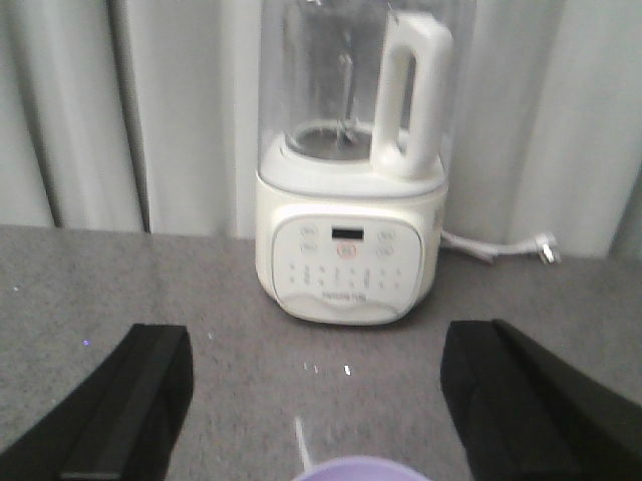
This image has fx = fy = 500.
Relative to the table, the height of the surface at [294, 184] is 6.7 inches.
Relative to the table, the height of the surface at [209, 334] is 0.0 inches.
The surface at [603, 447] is 12.4 inches above the table.
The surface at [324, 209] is 6.1 inches above the table.
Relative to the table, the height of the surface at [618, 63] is 9.9 inches.
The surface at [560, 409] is 12.2 inches above the table.
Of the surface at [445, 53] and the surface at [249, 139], the surface at [445, 53] is higher.
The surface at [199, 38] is 10.3 inches above the table.
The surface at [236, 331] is 0.0 inches above the table.
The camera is 14.8 inches above the table.
